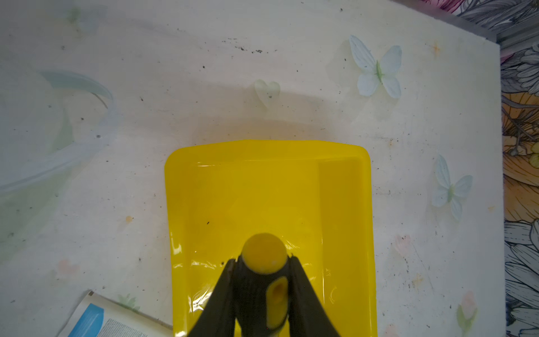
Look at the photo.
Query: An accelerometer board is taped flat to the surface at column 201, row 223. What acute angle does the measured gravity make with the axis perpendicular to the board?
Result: 5°.
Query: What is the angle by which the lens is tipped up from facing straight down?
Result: 20°.
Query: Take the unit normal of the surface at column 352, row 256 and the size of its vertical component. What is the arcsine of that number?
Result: 0°.
